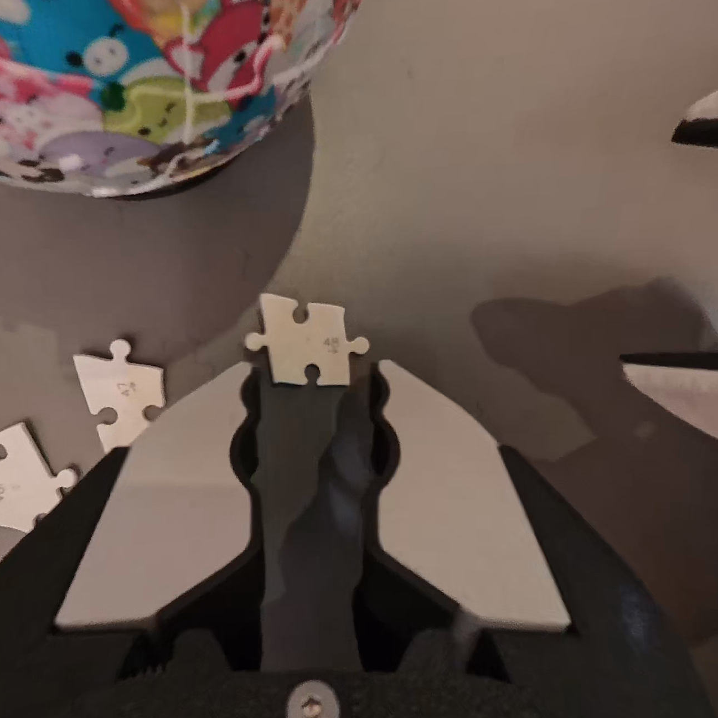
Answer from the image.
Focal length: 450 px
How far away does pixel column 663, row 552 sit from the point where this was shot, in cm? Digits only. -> 18.0
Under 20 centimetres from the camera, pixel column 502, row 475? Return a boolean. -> true
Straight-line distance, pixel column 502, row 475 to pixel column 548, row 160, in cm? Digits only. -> 12.9
